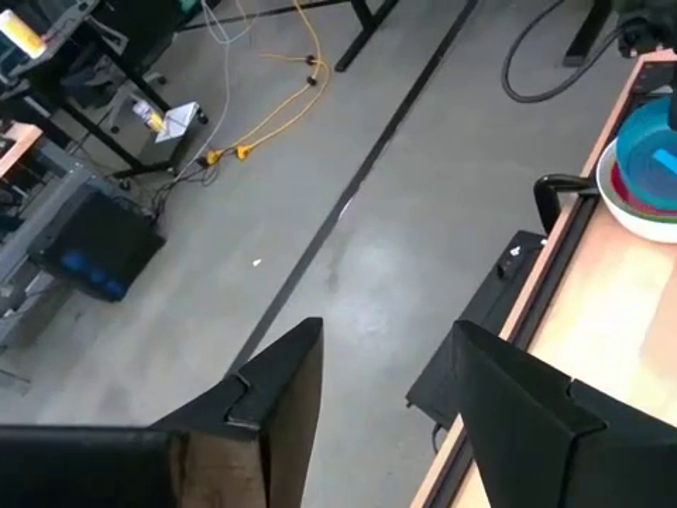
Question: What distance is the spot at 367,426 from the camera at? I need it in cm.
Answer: Estimated at 150.5 cm.

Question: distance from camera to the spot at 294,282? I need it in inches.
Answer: 79.9 in.

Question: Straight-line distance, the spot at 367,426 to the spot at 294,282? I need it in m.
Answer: Just about 0.747 m.

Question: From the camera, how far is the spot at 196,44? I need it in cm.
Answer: It's about 432.1 cm away.

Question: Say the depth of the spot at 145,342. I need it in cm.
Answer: It's about 229.3 cm away.

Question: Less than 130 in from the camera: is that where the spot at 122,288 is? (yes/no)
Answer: yes

